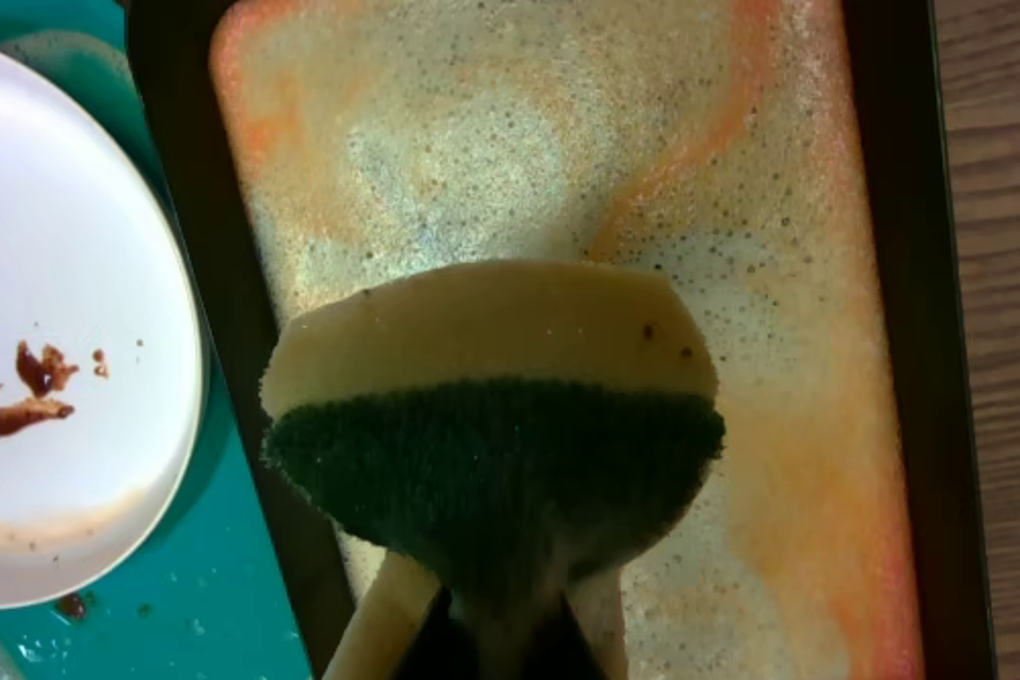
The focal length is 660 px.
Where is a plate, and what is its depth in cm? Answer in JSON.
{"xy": [17, 251], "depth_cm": 22.1}
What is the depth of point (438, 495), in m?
0.078
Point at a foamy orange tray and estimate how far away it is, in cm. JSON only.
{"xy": [687, 139], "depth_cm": 18.7}
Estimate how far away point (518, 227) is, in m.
0.197
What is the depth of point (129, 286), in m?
0.218
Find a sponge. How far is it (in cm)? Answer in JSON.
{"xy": [495, 430], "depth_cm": 7.7}
